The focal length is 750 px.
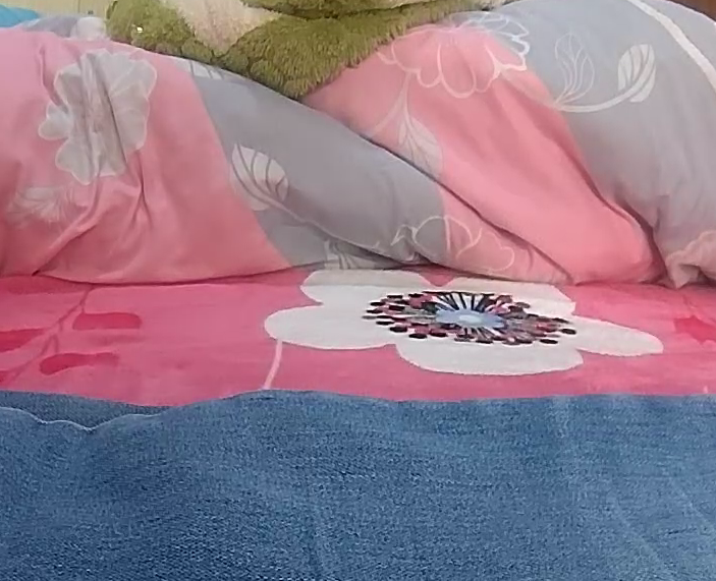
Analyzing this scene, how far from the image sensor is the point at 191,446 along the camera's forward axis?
0.686 ft

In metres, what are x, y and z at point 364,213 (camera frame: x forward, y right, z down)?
(0.554, 0.004, -0.057)

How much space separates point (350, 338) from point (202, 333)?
3.44 inches

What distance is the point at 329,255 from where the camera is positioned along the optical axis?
1.887ft

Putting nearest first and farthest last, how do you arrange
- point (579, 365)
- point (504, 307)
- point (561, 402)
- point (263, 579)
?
point (263, 579)
point (561, 402)
point (579, 365)
point (504, 307)

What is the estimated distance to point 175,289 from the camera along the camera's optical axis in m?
0.532

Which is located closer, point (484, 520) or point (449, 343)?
point (484, 520)

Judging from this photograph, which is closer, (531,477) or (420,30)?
(531,477)

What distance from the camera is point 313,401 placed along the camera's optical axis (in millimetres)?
233

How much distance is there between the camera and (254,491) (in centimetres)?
19.0

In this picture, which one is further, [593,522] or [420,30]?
[420,30]

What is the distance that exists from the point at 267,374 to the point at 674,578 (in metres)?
0.238

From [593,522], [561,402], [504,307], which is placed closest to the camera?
[593,522]

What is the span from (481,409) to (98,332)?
0.910ft

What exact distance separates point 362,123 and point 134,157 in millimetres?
167

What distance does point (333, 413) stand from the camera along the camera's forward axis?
0.746ft

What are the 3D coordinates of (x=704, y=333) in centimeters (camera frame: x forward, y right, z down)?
(50.4, 24.5, 2.2)

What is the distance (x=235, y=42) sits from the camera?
548 millimetres

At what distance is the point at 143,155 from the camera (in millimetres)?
540

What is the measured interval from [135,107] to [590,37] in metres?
0.354

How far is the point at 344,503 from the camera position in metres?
0.188

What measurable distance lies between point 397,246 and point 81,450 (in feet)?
1.256

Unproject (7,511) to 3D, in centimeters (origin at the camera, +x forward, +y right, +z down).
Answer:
(17.8, -9.2, 5.4)
